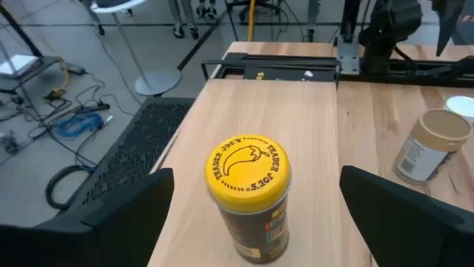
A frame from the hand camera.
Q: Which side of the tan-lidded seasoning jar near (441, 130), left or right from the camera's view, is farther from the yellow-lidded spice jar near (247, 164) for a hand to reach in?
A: right
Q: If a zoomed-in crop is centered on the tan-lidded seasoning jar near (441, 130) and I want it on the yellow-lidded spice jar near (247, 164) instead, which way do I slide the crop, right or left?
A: left
